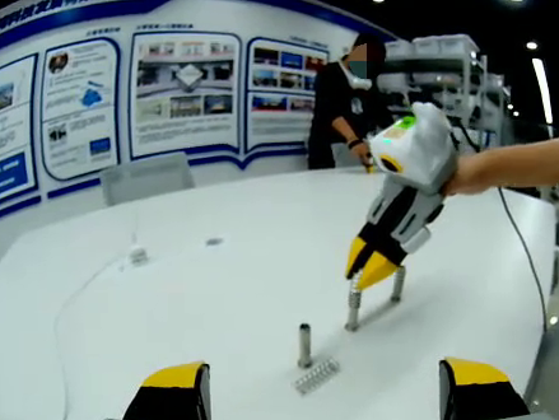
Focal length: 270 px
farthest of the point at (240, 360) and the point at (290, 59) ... the point at (290, 59)
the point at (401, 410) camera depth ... 18 cm
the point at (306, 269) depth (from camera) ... 46 cm
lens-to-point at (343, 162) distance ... 157 cm
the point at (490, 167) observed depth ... 23 cm
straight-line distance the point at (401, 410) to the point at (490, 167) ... 27 cm
